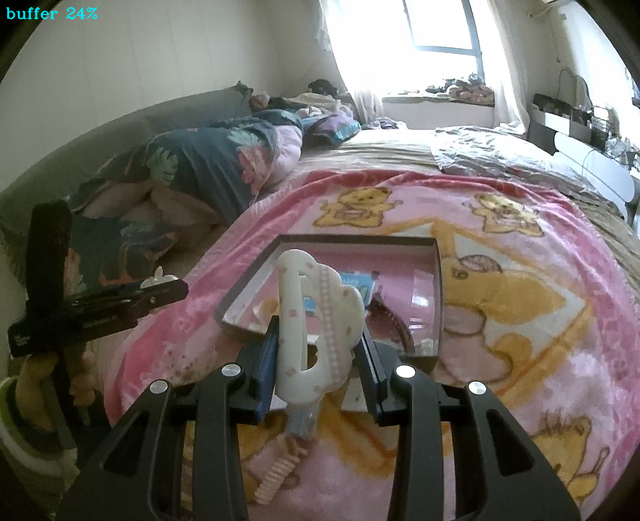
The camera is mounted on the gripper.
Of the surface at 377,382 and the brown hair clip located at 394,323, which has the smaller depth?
the surface at 377,382
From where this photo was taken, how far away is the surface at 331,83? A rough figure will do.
approx. 2211 millimeters
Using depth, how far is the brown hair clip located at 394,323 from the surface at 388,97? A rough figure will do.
approx. 2793 millimeters
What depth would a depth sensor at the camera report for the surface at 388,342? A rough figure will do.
approx. 281 millimeters
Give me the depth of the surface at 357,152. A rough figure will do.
approx. 1068 millimeters
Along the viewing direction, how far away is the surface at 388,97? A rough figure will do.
approx. 2198 millimeters
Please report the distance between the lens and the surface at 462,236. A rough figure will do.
approx. 421 millimeters
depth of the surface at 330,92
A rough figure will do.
approx. 2201 millimeters
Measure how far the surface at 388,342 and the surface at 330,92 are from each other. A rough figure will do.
approx. 2738 millimeters
